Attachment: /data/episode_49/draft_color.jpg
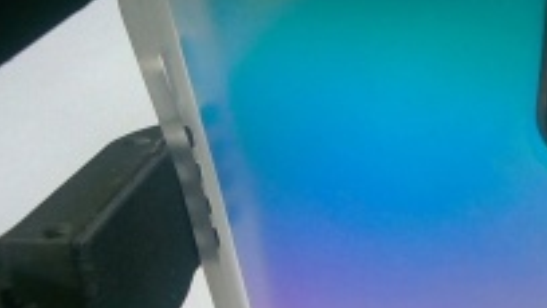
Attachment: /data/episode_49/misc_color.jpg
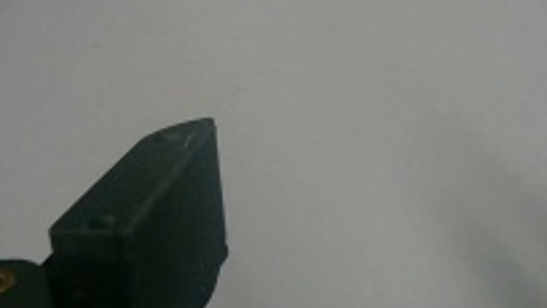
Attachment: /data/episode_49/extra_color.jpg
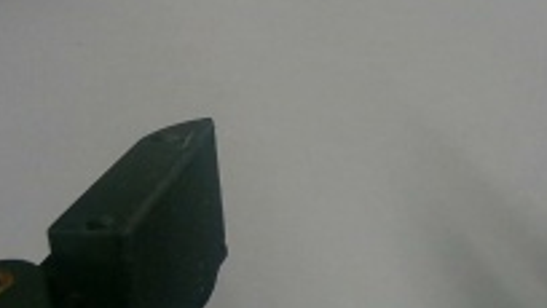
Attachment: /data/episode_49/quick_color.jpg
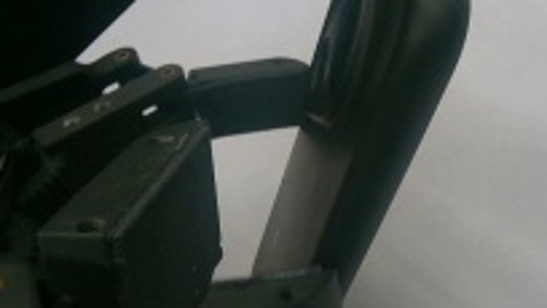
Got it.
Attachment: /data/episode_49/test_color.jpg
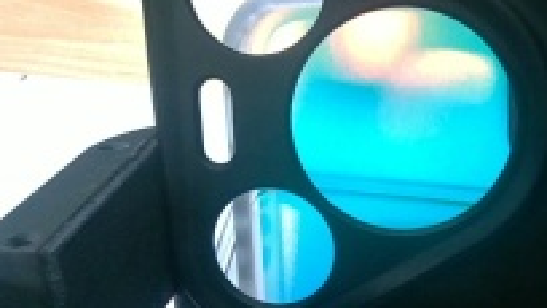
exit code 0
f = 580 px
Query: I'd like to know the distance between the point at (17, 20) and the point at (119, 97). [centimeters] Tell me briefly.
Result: That's roughly 13.3 cm.
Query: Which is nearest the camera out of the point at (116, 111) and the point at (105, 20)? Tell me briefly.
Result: That's the point at (116, 111).
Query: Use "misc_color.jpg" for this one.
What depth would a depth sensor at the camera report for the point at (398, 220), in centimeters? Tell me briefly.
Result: The depth is 16.8 cm.
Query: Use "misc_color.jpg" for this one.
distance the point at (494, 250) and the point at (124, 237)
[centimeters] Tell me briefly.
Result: I get 11.1 cm.
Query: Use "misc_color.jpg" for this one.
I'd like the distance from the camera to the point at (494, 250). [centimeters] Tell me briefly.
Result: I'd estimate 15.1 cm.
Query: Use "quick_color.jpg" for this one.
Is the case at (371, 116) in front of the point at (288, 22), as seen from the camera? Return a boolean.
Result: True
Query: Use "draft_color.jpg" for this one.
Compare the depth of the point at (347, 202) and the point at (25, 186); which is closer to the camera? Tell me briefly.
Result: Looks like the point at (347, 202).
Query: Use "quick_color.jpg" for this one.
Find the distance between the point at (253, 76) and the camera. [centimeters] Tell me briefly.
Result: Estimated at 19.1 cm.
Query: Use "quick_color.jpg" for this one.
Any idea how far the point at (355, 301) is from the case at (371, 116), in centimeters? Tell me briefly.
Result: Approximately 14.2 cm.
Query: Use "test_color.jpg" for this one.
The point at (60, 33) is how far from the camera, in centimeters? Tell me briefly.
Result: 33.7 cm from the camera.
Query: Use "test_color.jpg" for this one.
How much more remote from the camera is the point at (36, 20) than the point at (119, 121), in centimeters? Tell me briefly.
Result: Depth difference is 10.0 cm.
